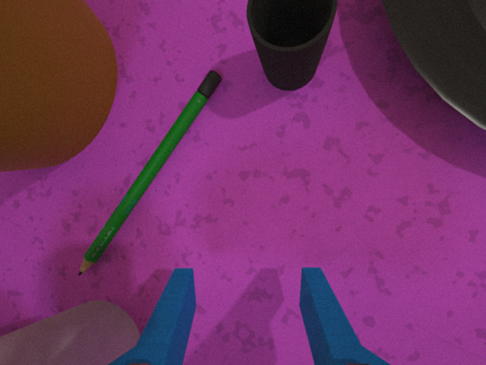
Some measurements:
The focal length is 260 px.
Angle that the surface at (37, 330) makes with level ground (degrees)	83°
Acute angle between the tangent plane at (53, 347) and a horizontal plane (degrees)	84°
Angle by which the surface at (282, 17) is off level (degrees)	87°
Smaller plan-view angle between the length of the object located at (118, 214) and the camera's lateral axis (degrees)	53°
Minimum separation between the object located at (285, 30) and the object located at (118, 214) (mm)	24 mm
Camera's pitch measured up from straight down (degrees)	10°
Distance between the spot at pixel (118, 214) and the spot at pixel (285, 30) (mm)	138 mm
